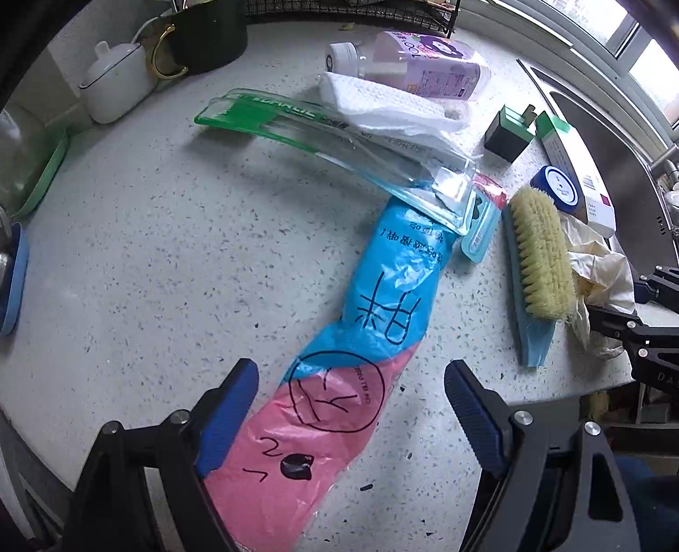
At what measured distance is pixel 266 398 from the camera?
0.434 ft

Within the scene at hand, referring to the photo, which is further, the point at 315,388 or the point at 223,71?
the point at 223,71

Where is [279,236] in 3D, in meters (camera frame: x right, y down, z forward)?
(-0.036, -0.024, 0.160)

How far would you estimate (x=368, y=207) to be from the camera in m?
0.17

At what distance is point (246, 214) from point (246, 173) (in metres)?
0.04

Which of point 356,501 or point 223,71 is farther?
point 223,71

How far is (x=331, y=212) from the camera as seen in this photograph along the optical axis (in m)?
0.17

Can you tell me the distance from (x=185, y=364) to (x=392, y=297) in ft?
0.41

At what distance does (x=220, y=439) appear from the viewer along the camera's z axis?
0.07 metres

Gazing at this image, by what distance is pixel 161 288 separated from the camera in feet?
0.48

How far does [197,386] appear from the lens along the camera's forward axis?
0.430 ft

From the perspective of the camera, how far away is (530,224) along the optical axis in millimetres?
145

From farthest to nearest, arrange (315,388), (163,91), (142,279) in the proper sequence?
(163,91) → (142,279) → (315,388)

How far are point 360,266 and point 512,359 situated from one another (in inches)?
4.69

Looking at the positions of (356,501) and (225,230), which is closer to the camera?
(356,501)

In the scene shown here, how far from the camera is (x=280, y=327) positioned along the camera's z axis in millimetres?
145

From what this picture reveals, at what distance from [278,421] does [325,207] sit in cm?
12.6

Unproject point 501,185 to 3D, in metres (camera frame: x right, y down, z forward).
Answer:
(0.133, -0.077, 0.186)

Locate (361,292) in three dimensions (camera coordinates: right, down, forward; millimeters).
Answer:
(10, 7, 123)

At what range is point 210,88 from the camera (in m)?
0.21

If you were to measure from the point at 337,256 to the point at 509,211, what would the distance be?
13.3 centimetres

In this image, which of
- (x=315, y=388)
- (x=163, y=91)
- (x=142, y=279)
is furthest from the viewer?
(x=163, y=91)
